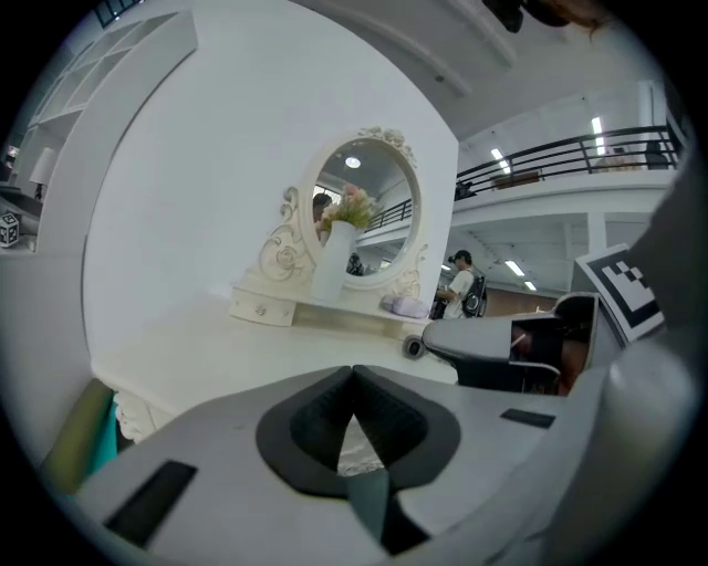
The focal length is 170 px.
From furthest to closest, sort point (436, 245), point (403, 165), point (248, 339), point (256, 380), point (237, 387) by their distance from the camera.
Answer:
1. point (436, 245)
2. point (403, 165)
3. point (248, 339)
4. point (256, 380)
5. point (237, 387)

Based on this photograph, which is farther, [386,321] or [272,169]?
[386,321]

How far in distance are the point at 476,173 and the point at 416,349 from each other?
399.4 cm

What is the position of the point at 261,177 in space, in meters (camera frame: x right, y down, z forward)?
(-0.290, -0.332, 0.452)

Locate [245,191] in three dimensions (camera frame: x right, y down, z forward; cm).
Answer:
(-33.8, -28.0, 44.1)

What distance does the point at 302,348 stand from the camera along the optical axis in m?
0.354

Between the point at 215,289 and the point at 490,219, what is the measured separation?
10.521 ft

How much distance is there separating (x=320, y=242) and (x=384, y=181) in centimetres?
39.9

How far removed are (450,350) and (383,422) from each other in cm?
7.1

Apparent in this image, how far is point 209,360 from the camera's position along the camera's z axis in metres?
0.204

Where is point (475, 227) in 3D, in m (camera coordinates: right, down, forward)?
(2.175, -0.930, 2.476)

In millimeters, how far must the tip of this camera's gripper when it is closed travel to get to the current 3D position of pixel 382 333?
533

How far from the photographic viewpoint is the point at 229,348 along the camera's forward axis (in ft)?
0.843

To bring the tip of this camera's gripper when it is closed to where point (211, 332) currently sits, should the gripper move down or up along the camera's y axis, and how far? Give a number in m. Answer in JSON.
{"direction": "down", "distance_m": 0.056}

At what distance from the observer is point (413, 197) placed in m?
0.687

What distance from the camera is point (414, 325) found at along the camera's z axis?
1.905 feet

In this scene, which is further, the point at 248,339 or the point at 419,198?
the point at 419,198

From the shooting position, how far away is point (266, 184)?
45.9 cm

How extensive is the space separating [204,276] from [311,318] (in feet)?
1.220

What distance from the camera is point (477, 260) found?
14.058 ft

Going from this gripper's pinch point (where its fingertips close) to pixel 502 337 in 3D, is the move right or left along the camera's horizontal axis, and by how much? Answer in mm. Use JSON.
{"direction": "right", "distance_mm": 86}

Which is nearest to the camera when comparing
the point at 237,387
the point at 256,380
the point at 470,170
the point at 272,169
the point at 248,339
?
the point at 237,387

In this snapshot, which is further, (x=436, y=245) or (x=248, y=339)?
(x=436, y=245)

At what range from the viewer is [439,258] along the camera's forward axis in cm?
80.0

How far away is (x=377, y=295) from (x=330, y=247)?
286 millimetres

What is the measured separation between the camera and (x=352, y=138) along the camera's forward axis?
523 mm

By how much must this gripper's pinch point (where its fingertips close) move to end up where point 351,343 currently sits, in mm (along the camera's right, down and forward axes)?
(-9, 126, 343)
